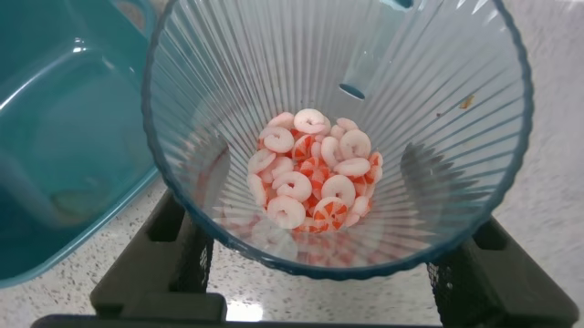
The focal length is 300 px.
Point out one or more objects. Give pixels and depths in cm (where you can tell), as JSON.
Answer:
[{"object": "tub", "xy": [63, 137], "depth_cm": 27.5}, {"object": "cup", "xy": [438, 100]}]

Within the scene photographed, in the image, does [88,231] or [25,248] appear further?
[25,248]

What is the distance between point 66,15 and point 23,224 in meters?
0.182

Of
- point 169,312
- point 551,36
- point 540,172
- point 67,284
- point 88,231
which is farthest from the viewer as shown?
point 551,36

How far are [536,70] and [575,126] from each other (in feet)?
0.229

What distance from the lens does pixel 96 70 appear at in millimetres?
284

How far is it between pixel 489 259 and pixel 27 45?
0.356 metres

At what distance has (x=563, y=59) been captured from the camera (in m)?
0.315

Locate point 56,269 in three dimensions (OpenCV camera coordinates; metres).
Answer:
(-0.209, 0.092, 0.262)

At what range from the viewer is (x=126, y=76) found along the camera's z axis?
0.285 metres

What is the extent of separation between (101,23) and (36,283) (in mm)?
238

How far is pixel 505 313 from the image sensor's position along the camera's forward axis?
6.5cm

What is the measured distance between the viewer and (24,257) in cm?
20.5

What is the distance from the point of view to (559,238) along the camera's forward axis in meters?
0.285

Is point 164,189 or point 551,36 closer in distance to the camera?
point 164,189

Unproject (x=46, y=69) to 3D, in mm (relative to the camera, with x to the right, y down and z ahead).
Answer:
(-229, -92, 276)

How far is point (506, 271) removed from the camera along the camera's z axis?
73 mm

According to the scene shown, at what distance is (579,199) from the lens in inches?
11.50
